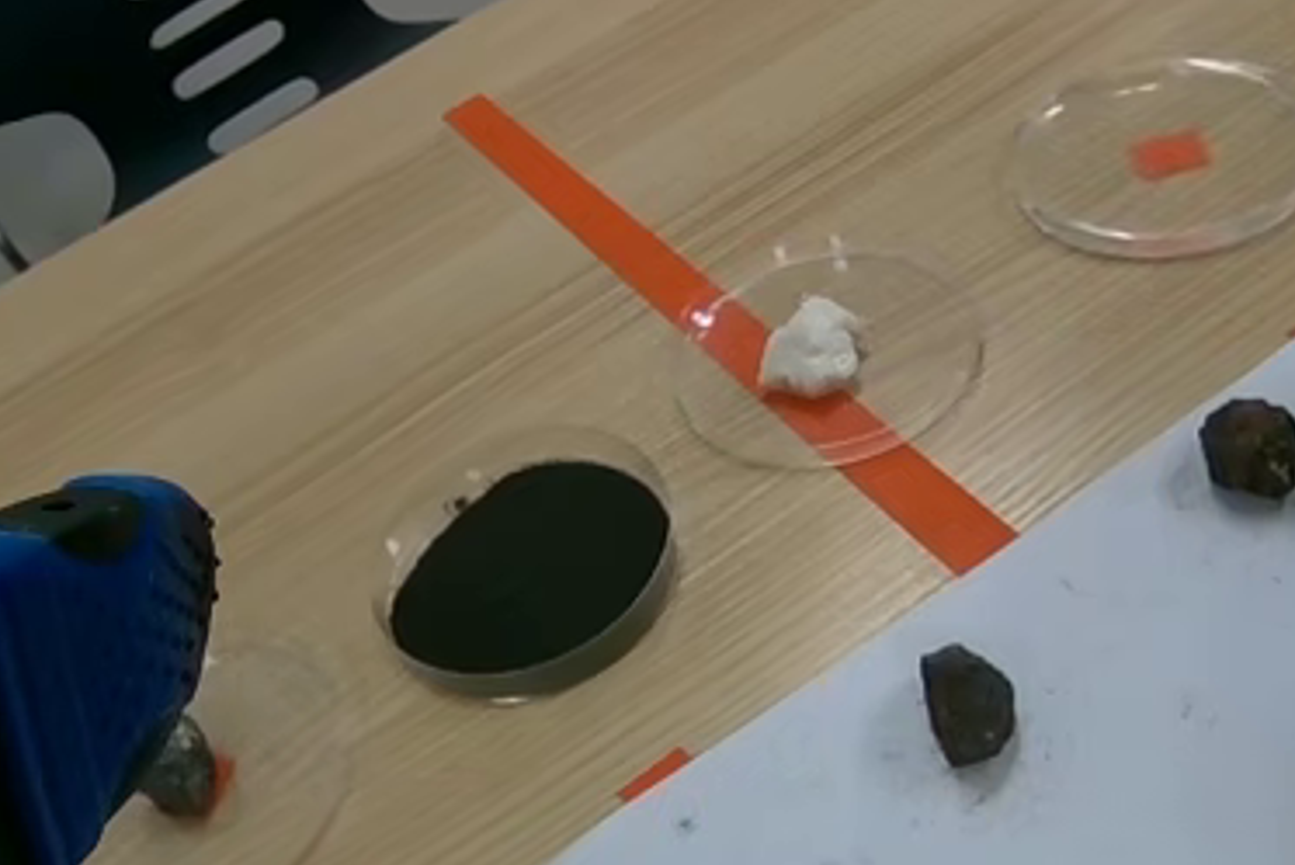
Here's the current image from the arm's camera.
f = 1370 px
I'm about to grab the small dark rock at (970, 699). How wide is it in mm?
19 millimetres
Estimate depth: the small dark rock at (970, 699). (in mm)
305 millimetres
